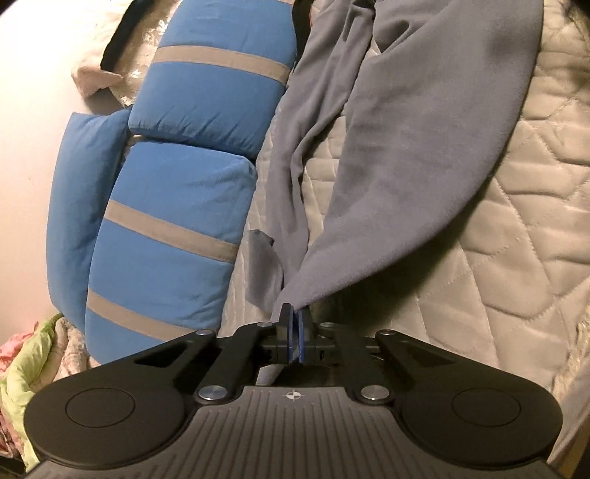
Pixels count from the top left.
(1) How far into the scene is point column 92, row 362, counting from the camera?
[a] 79.9 centimeters
[b] 55.0 centimeters
Solution: [b]
(2) Find the distance between point column 308, row 196 and point column 182, row 141.
[a] 16.7 centimeters
[b] 24.5 centimeters
[c] 36.1 centimeters
Solution: [c]
(3) Looking at this photo, what's the depth of point column 308, row 196?
[a] 23.3 centimeters
[b] 33.5 centimeters
Solution: [b]
(4) Which one is closer to the lens, point column 187, row 301 or point column 381, row 132, in this image?
[a] point column 381, row 132
[b] point column 187, row 301
Solution: [a]
(5) please estimate depth for point column 84, row 343
[a] 58.9 centimeters
[b] 122.7 centimeters
Solution: [a]
(6) How far off is point column 236, row 177 from whoever took this picture?
[a] 26.7 centimeters
[b] 52.4 centimeters
Solution: [b]
(7) How far into the scene is point column 182, row 141, counting from the camera?
[a] 106.3 centimeters
[b] 52.8 centimeters
Solution: [b]
